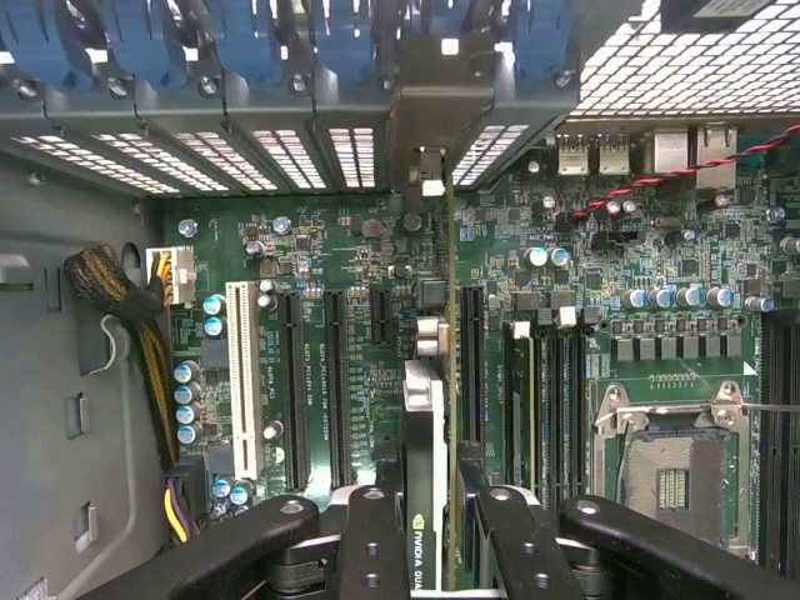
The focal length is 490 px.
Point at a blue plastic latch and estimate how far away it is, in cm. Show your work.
Pixel: (250, 38)
Opposite edges: (217, 47), (274, 36)
Apparent span = √((274 - 217)² + (47 - 36)²) = 58 px
True span ≈ 1.2 cm
Distance = focal length · true span / apparent span = 490 · 1.2 / 58 = 10.1 cm
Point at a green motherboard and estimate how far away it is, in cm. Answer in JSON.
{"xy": [338, 250], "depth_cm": 22.3}
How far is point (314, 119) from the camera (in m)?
0.120
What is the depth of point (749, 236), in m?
0.229
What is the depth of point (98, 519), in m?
0.174
